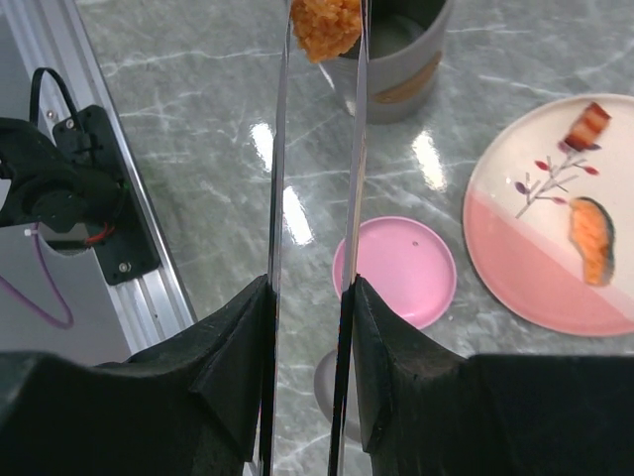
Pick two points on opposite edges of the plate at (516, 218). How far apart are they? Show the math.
Actual size ≈ 20.0 cm
Edge pixels: (548, 104), (548, 328)
Size in pixels = 328 - 104 = 224 px
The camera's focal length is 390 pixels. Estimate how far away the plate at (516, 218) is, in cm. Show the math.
Depth = focal length × actual size / size in pixels = 390 × 20.0 / 224 = 34.8 cm
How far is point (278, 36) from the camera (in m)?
0.40
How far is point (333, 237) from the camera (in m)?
0.40
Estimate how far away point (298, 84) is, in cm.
39.8
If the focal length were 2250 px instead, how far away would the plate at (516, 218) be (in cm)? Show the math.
Depth = focal length × actual size / size in pixels = 2250 × 20.0 / 224 = 200.9 cm
